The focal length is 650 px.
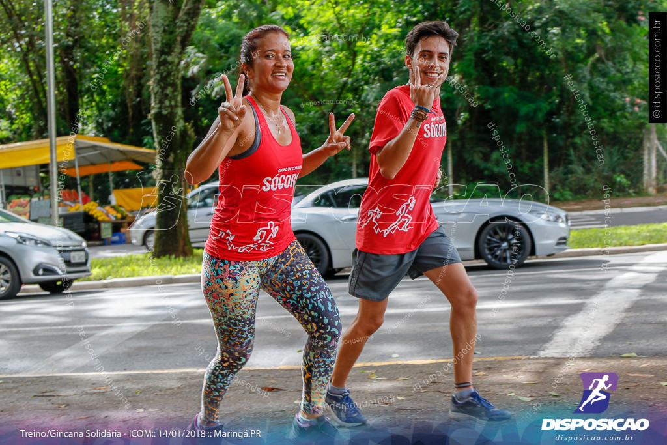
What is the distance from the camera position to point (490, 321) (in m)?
5.84

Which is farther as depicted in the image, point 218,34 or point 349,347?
point 218,34

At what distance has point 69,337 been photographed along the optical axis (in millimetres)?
6277

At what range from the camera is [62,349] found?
5.74 meters

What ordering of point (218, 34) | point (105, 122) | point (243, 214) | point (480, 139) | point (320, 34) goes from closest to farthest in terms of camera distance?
point (243, 214) → point (320, 34) → point (218, 34) → point (480, 139) → point (105, 122)

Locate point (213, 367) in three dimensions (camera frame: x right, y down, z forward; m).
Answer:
(-0.55, 0.67, 2.98)

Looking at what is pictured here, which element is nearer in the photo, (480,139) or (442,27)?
(442,27)

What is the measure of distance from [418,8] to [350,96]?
6.16 m

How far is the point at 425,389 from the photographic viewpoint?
386 cm

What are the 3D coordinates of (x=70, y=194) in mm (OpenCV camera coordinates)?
(-8290, -881, 20375)

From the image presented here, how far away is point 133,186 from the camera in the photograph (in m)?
24.2

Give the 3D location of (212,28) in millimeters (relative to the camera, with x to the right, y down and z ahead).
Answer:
(-2143, -3431, 11484)

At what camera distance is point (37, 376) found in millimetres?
4645

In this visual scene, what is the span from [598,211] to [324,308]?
17.2m

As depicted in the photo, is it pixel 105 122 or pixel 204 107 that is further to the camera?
pixel 105 122

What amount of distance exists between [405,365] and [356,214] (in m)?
5.01

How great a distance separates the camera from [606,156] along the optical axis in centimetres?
1919

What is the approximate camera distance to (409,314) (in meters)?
6.46

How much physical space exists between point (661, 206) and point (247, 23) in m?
14.2

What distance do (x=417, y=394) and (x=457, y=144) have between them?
11.0m

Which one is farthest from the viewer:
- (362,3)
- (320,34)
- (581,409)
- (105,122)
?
(105,122)

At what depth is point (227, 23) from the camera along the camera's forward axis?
430 inches

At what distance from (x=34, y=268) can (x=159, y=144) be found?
11.2 ft
